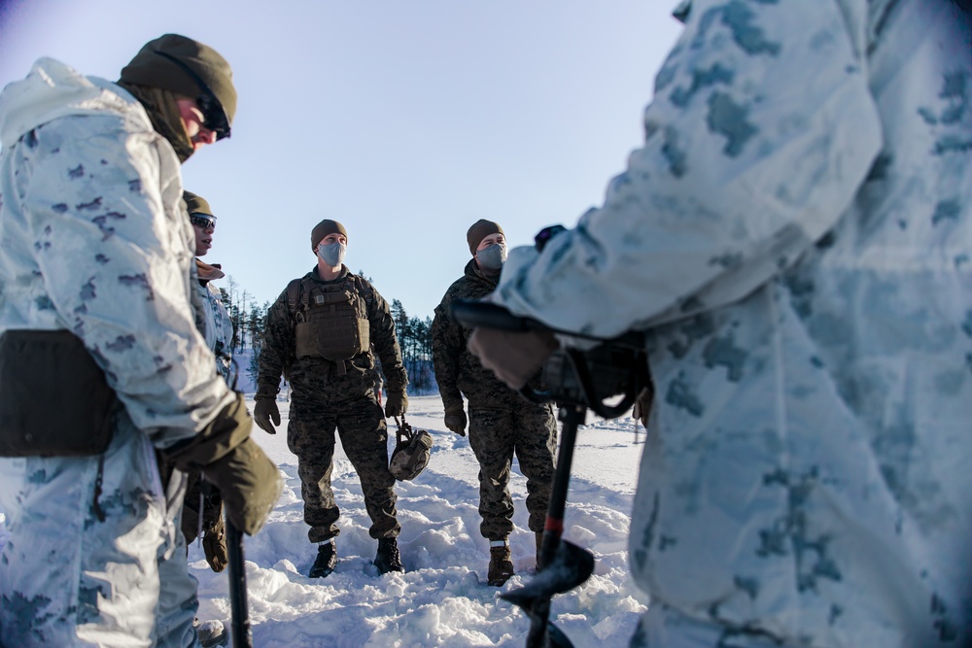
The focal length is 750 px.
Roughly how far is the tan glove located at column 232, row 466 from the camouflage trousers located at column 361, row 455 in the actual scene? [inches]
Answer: ~82.3 inches
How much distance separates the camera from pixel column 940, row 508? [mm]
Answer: Somewhere near 1303 millimeters.
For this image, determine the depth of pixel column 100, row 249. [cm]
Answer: The camera is 160.6 centimeters from pixel column 100, row 249.
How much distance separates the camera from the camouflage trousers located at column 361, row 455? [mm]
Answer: 3793 millimeters from the camera.
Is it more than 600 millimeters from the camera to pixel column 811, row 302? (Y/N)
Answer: Y
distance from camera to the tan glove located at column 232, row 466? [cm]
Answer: The camera is 173.0 centimeters from the tan glove located at column 232, row 466.
